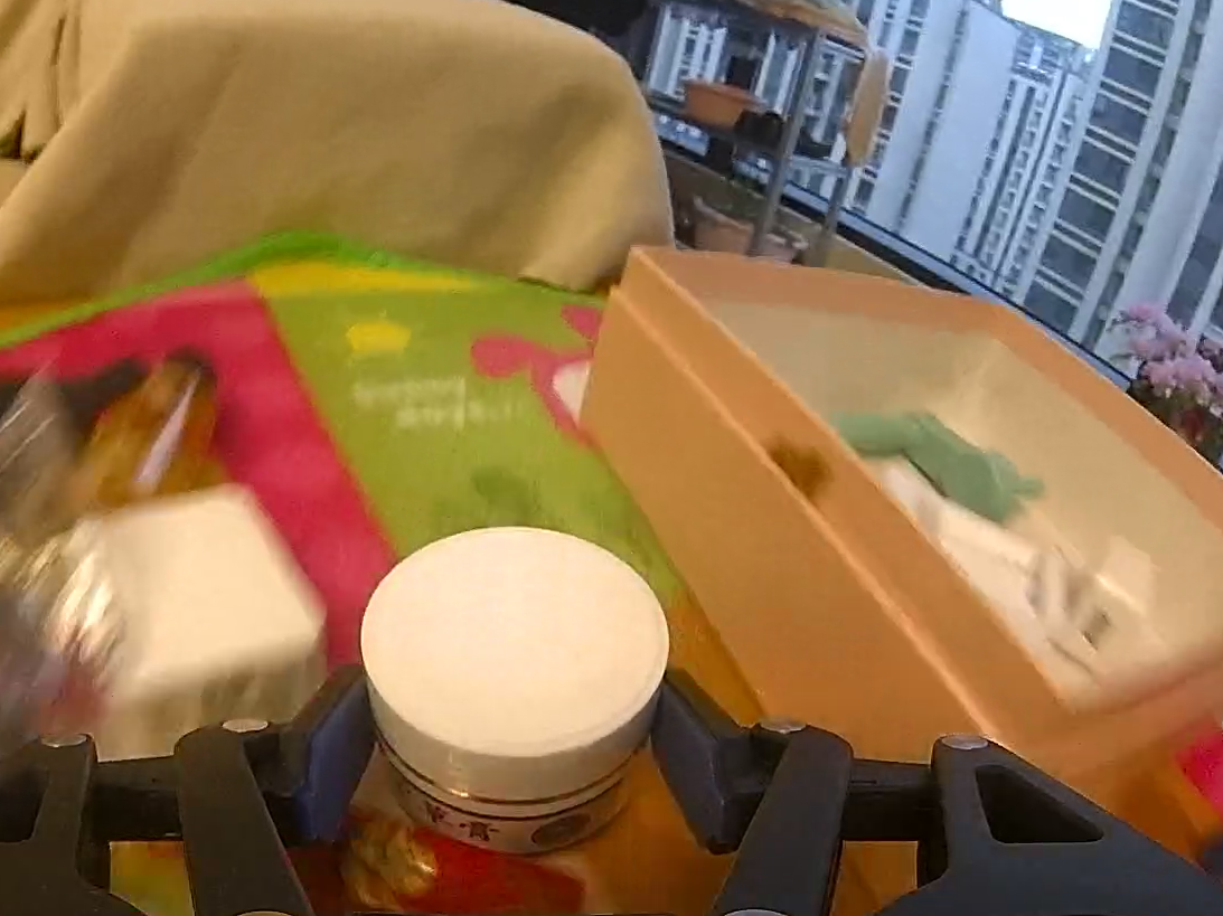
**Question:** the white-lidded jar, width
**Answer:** 0.046 metres

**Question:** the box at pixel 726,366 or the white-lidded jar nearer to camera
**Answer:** the white-lidded jar

